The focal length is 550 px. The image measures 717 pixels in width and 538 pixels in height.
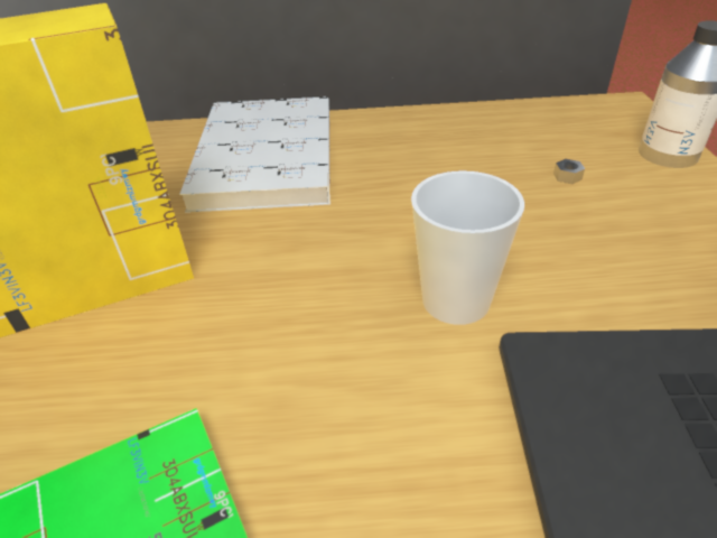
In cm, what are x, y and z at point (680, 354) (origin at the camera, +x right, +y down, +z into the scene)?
(22.0, 5.9, 37.5)

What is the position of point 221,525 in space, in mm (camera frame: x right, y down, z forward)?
(-73, 137, 293)

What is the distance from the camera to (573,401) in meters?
0.35

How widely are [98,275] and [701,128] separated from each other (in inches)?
22.91

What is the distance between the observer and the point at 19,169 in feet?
1.19

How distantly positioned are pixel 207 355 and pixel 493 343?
21.1cm

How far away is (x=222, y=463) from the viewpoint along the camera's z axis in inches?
13.33

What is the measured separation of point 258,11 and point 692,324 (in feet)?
2.10

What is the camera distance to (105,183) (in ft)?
1.28

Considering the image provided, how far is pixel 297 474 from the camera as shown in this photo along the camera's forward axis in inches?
13.04

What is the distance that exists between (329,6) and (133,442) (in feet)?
2.04

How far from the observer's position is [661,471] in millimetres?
312

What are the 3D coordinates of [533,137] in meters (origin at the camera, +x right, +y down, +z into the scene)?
(0.206, -0.155, 0.644)

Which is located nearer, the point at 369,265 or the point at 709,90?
the point at 369,265

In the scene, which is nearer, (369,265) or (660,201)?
(369,265)

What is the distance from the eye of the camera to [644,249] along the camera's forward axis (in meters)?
0.48

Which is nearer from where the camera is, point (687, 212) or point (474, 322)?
point (474, 322)

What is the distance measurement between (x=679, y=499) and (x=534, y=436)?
80 millimetres

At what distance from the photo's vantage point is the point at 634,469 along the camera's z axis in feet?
1.03

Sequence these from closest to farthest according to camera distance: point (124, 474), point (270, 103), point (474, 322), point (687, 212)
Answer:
1. point (124, 474)
2. point (474, 322)
3. point (687, 212)
4. point (270, 103)

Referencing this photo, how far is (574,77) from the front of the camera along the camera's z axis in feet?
2.72

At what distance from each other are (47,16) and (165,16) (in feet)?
1.38

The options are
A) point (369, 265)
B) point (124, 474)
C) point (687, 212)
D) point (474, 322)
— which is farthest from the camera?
point (687, 212)
